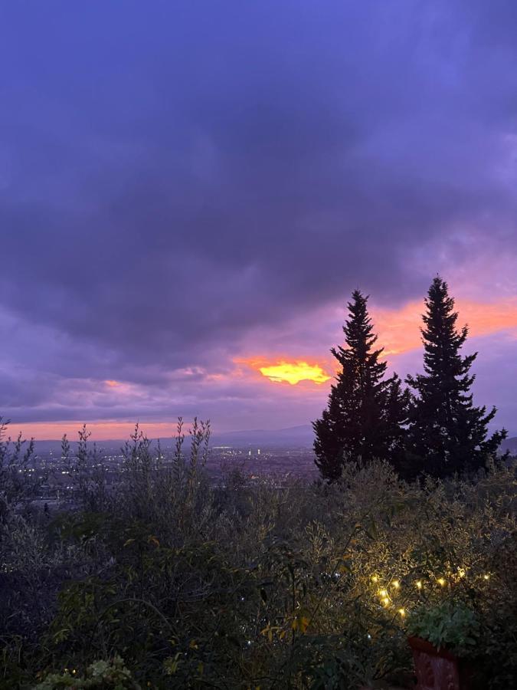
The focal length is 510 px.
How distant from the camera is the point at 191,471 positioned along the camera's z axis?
16.5 feet

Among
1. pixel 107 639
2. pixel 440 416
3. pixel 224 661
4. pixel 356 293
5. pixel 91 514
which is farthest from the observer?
pixel 356 293

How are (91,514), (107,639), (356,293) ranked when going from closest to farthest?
1. (107,639)
2. (91,514)
3. (356,293)

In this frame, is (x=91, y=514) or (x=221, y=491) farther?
(x=221, y=491)

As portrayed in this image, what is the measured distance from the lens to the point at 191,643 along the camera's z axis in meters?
2.65

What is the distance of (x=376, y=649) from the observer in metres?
4.74

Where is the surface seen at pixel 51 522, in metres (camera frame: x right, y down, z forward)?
(-1.72, 1.47, 4.22)

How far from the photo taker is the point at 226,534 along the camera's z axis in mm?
5781

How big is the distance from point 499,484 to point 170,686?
31.0 ft

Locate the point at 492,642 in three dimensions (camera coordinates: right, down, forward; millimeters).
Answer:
(1904, 2411, 4129)

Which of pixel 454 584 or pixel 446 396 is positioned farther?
pixel 446 396

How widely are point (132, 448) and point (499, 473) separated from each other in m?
9.40

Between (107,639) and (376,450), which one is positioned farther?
(376,450)

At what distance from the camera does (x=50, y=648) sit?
311cm

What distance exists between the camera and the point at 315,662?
2.74 metres

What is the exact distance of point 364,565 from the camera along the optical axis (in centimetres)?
568

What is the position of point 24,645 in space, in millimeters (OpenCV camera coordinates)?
(-1693, 2166, 3672)

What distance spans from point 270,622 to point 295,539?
7.70ft

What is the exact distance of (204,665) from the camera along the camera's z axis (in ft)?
7.90

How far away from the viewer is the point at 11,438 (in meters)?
5.41

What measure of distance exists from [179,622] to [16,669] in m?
0.92

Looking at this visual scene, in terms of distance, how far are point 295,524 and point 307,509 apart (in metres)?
2.47

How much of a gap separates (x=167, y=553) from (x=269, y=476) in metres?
9.33
